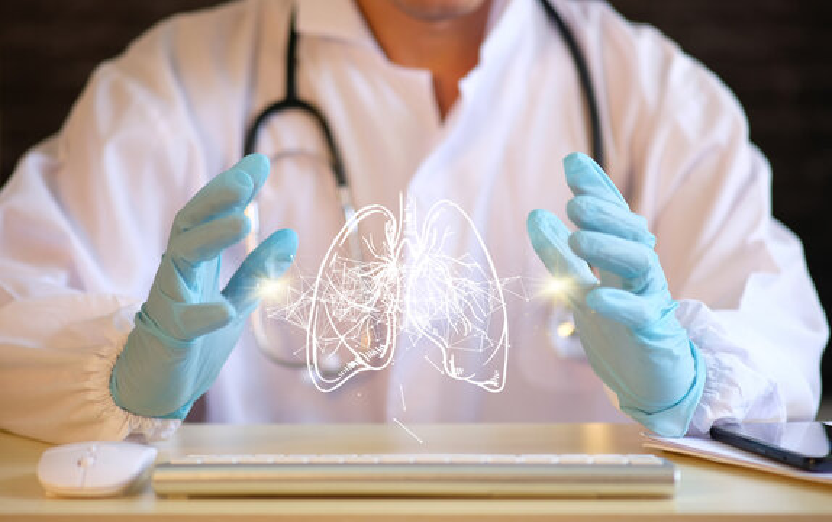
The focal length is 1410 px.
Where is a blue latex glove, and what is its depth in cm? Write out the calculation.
Location: (622, 302)
Opposite edges: (564, 160), (680, 435)
Span in the image = √((680 − 564)² + (435 − 160)²) = 298 px
Real span ≈ 18.2 cm
Depth = focal length × real span / span in the image = 1410 × 18.2 / 298 = 86.1 cm
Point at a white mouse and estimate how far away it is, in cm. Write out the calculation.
Location: (94, 469)
Opposite edges: (38, 474), (152, 463)
Span in the image = √((152 − 38)² + (474 − 463)²) = 115 px
Real span ≈ 6.4 cm
Depth = focal length × real span / span in the image = 1410 × 6.4 / 115 = 78.5 cm
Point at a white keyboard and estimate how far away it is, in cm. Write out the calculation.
Location: (418, 476)
Opposite edges: (152, 480), (674, 476)
Span in the image = √((674 − 152)² + (480 − 476)²) = 522 px
Real span ≈ 28.2 cm
Depth = focal length × real span / span in the image = 1410 × 28.2 / 522 = 76.2 cm
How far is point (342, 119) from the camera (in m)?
1.166
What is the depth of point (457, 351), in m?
0.911
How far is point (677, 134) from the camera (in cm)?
114.6
